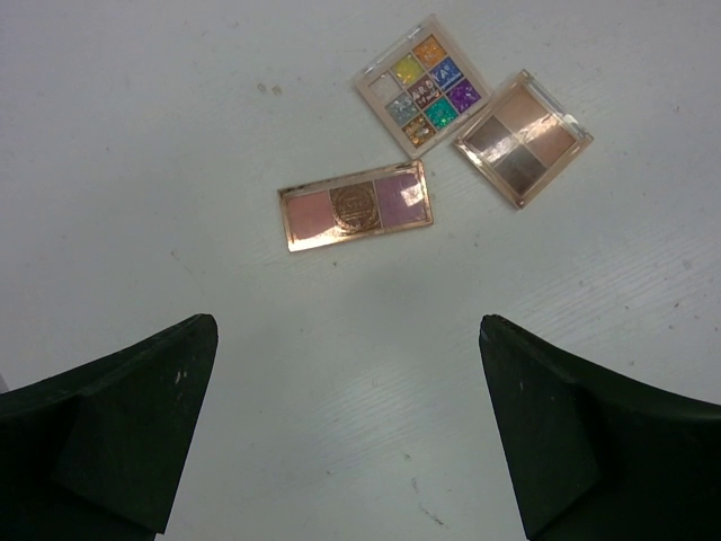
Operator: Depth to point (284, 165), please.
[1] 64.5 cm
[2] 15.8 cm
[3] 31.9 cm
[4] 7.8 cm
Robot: [3]
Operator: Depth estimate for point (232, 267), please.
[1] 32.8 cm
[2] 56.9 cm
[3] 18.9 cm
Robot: [1]
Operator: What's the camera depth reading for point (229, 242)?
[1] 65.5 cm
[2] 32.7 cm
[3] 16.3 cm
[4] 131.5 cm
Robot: [2]
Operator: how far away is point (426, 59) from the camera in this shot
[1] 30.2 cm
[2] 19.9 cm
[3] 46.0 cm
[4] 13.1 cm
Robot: [1]
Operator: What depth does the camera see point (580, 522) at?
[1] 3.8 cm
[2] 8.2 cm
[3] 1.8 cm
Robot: [2]
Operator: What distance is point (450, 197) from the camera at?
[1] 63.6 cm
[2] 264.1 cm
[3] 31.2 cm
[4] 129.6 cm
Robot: [3]
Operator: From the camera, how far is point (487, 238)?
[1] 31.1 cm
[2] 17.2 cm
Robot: [1]
